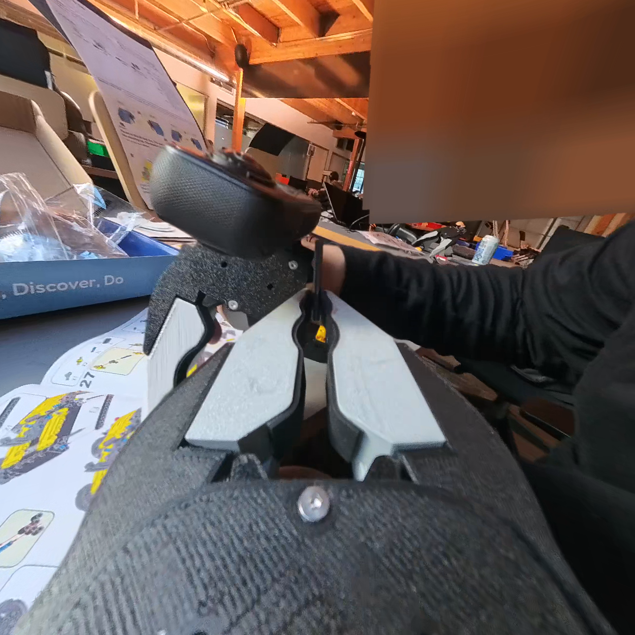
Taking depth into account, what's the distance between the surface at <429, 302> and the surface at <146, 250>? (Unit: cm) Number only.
42.2
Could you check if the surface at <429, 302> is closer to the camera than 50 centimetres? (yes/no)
yes
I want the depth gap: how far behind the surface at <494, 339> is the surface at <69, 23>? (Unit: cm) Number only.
18.4
